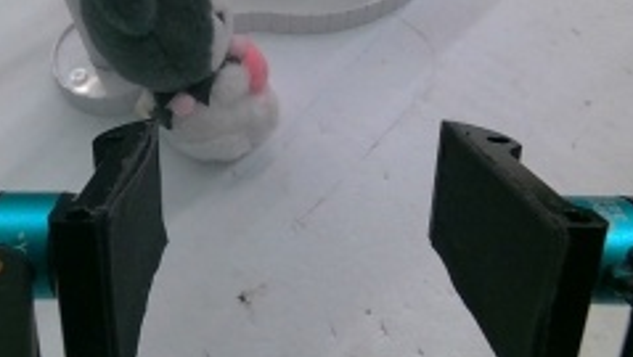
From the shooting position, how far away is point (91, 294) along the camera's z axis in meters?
0.074

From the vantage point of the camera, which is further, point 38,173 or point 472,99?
point 472,99

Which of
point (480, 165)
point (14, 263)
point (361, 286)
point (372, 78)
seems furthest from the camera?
point (372, 78)

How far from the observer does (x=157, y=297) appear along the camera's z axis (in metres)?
0.240

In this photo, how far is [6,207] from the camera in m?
0.077

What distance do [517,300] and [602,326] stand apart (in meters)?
0.195

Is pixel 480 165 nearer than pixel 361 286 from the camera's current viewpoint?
Yes

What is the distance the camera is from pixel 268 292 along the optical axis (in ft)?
0.807

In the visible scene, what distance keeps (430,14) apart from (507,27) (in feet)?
0.133

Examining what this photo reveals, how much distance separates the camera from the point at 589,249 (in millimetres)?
77

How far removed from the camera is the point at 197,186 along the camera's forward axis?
26.2 centimetres

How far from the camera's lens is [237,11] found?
28.8 centimetres

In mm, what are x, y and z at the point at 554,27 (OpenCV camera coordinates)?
(126, -81, 318)

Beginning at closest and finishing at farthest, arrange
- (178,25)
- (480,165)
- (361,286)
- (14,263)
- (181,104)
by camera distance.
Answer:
(14,263) → (480,165) → (178,25) → (181,104) → (361,286)

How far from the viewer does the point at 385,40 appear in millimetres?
306

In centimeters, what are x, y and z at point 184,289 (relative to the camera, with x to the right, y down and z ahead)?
(-5.7, 4.7, 24.2)

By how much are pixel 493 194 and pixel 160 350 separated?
0.591 ft

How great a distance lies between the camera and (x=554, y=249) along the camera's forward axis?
77 mm

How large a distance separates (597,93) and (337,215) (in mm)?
148

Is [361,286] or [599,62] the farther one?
[599,62]

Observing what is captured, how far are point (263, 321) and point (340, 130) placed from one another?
3.83 inches

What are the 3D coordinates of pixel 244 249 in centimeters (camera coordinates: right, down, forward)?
(-3.2, 3.1, 25.2)

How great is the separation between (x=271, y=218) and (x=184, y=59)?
88 mm
